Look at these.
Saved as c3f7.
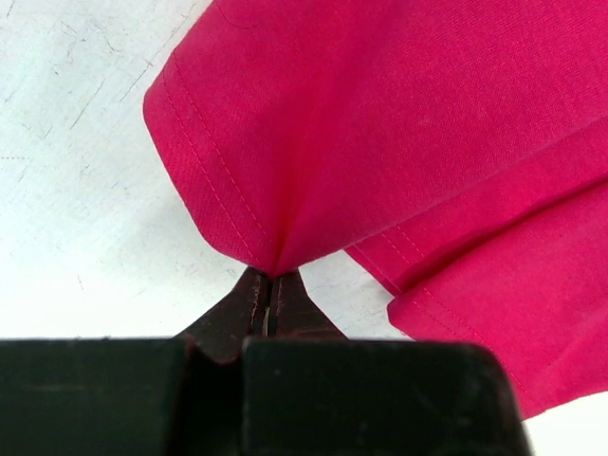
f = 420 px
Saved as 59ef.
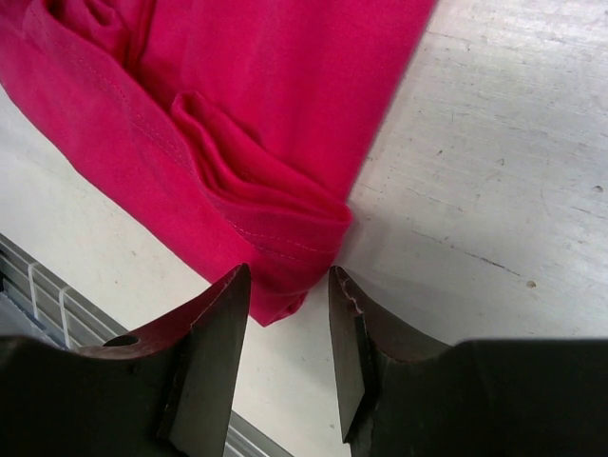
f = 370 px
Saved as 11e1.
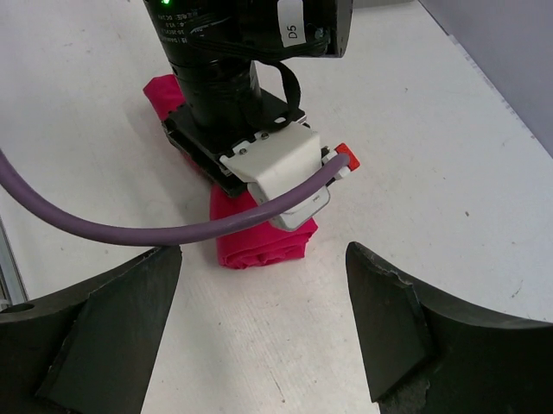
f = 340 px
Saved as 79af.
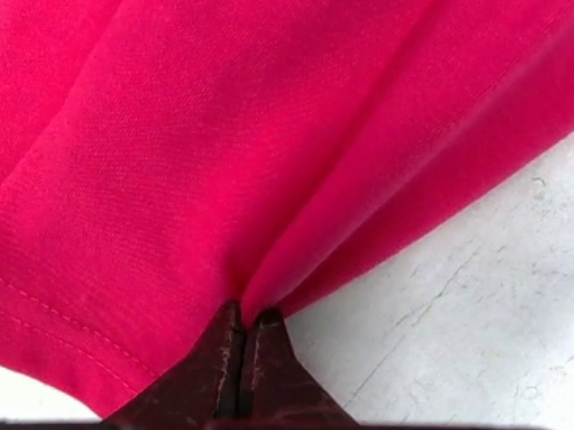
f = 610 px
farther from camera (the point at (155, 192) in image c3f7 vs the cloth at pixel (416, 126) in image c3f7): point at (155, 192) in image c3f7
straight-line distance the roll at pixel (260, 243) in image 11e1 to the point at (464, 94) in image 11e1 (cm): 46
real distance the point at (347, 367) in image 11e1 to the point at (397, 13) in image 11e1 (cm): 57
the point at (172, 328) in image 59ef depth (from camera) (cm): 8
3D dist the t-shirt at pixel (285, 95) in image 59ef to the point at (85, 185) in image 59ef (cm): 17
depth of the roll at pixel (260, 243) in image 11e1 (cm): 30
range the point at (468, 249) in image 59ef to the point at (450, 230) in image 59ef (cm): 1
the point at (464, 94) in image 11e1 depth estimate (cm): 54
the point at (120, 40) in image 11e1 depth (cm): 41
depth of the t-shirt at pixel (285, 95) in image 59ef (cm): 13
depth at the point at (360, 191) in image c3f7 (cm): 13
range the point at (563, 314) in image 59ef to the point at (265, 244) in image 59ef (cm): 10
